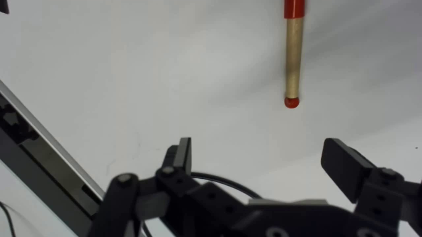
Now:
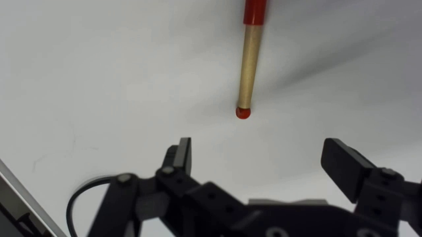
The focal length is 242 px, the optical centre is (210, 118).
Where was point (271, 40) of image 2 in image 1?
[314, 30]
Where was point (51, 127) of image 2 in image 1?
[119, 134]
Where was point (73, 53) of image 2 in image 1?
[132, 68]
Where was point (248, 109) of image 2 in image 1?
[296, 98]
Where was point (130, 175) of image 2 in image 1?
on the gripper
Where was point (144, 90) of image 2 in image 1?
[196, 92]
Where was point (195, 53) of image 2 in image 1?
[239, 52]
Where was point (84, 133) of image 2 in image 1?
[146, 137]
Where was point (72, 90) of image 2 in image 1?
[133, 99]
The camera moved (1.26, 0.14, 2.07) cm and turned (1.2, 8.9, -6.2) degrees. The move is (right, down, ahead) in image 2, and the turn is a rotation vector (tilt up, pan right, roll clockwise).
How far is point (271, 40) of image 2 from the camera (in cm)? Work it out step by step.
Match in image 1: (314, 30)
Lens distortion: small
With the camera's turn undone = (314, 30) rotated by (-1.2, -8.9, 6.2) degrees = (279, 49)
Shift in y = 49 − 40 = 9 px, too small to triangulate
Estimated depth ≈ 20.7 cm
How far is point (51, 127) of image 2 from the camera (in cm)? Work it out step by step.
Match in image 1: (119, 134)
Lens distortion: small
With the camera's turn undone = (119, 134) rotated by (-1.2, -8.9, 6.2) degrees = (71, 128)
Shift in x = 71 − 51 = 20 px
Pixels from centre = 71 − 210 = -139 px
Depth = (focal length × move right − pixels from centre × move ahead) ÷ shift = (242 × 1.26 − (-139) × 2.07) ÷ 20 = (304.92 − (-287.73)) ÷ 20 = 592.65 ÷ 20 = 29.6 cm
